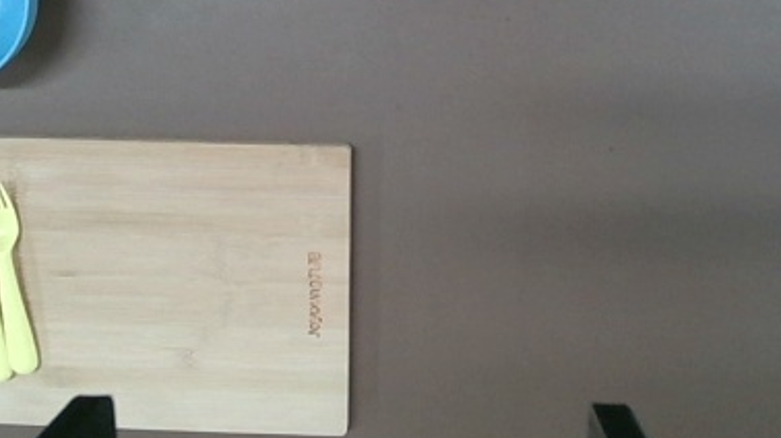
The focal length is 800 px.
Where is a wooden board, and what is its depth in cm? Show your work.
Position in the image: (186, 265)
Endpoints: (132, 426), (139, 143)
Size in the image = √((139 - 132)² + (426 - 143)²) = 283 px
Actual size ≈ 23.4 cm
Depth = focal length × actual size / size in the image = 800 × 23.4 / 283 = 66.1 cm
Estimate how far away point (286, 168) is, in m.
0.613
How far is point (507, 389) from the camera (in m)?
0.653
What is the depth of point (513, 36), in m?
0.606
